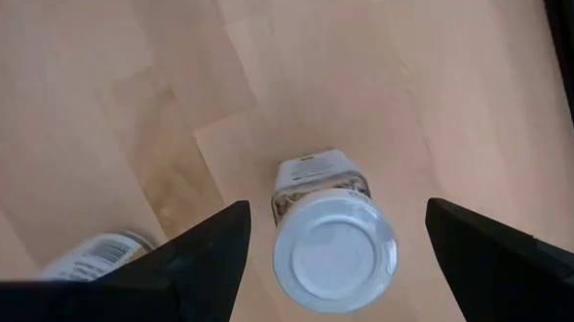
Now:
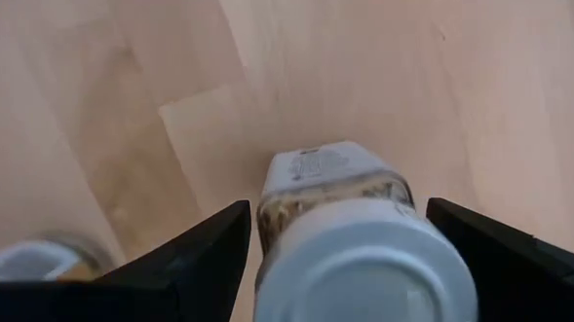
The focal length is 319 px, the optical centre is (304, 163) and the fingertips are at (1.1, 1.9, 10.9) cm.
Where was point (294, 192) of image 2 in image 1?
[293, 188]
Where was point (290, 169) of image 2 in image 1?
[292, 172]
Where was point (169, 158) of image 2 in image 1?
[201, 168]
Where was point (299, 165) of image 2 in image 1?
[298, 169]
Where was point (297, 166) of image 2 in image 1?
[297, 170]
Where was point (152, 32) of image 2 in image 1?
[187, 76]
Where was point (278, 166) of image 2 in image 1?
[284, 171]
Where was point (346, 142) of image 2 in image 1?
[333, 150]
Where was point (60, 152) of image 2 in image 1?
[120, 166]
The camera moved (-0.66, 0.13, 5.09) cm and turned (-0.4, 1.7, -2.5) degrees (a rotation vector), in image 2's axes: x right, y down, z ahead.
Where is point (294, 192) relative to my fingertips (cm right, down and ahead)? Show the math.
In image 1: (293, 188)
Lens distortion: small
Corrected for the turn = (293, 188) rotated by (0.4, -1.7, 2.5) degrees = (282, 185)
Disparity in x = 282 − 294 = -12 px
Pixels from centre = 282 − 304 = -22 px
Depth = (focal length × move right − pixels from centre × move ahead) ÷ disparity = (319 × (-0.66) − (-22) × 5.09) ÷ (-12) = (-210.54 − (-111.98)) ÷ (-12) = -98.56 ÷ (-12) = 8.2 cm
Right of the camera = (x − centre x) × depth ÷ focal length = (294 − 304) × 8.2 ÷ 319 = -0.3 cm
Down from the camera = (y − centre y) × depth ÷ focal length = (192 − 163) × 8.2 ÷ 319 = 0.7 cm
From the fingertips = (right, down, depth) − fingertips = (-0.3, 0.7, 8.2) − (1.1, 1.9, 10.9) = (-1.4, -1.2, -2.7) cm
Is that point where the fingertips would close? no
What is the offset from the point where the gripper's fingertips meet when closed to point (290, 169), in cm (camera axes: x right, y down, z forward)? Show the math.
In image 1: (292, 172)
Lens distortion: small
Corrected for the turn = (292, 172) rotated by (0.4, -1.7, 2.5) degrees = (282, 169)
Disparity in x = 282 − 290 = -8 px, too small to triangulate
Depth by eye ≈ 11.1 cm
Right of the camera = (x − centre x) × depth ÷ focal length = (290 − 304) × 11.1 ÷ 319 = -0.5 cm
Down from the camera = (y − centre y) × depth ÷ focal length = (169 − 163) × 11.1 ÷ 319 = 0.2 cm
From the fingertips = (right, down, depth) − fingertips = (-0.5, 0.2, 11.1) − (1.1, 1.9, 10.9) = (-1.6, -1.7, 0.2) cm
Is that point where the fingertips would close? maybe
